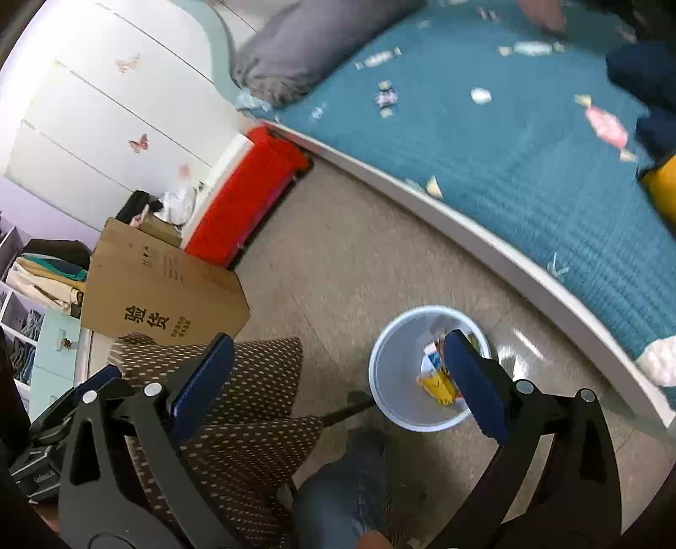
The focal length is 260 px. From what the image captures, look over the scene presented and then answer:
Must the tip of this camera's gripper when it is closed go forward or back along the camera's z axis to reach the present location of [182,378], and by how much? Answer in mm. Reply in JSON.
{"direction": "back", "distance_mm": 59}

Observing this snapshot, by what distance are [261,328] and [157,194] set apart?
104.4cm

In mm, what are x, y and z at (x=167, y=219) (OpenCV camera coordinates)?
(-944, -223, 1196)

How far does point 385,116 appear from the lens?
51.6 centimetres

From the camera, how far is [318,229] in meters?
1.167

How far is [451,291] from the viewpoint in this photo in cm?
71.7

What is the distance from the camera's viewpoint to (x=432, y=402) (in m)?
0.563

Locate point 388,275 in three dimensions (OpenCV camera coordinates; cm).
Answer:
(16.3, 5.2, 86.9)

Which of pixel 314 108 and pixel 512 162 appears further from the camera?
pixel 314 108

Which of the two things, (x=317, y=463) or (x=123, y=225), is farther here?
(x=123, y=225)

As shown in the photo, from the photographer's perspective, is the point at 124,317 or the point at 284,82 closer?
the point at 284,82

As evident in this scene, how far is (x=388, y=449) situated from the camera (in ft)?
2.072

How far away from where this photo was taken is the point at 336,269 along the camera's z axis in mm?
1019

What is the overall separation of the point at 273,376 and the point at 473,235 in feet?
1.201

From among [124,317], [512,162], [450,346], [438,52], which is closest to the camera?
[450,346]

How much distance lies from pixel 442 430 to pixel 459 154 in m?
0.686

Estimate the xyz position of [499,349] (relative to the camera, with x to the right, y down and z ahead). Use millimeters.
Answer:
(428, 238, 575)

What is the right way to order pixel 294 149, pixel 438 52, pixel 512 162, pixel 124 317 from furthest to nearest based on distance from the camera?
1. pixel 294 149
2. pixel 124 317
3. pixel 438 52
4. pixel 512 162

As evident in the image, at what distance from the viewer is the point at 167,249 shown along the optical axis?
3.557 ft

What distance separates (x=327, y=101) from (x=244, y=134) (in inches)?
31.57

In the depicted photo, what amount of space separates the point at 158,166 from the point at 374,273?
1356 millimetres

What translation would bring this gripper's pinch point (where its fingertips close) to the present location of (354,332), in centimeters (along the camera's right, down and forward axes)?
(5.0, 21.0, 74.1)

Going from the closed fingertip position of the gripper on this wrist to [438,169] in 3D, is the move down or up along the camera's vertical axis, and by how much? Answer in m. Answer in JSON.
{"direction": "up", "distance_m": 0.182}

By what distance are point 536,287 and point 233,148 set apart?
1421 millimetres

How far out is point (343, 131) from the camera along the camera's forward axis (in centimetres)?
59.1

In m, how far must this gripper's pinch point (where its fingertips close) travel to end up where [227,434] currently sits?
0.191

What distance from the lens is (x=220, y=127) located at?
127.2cm
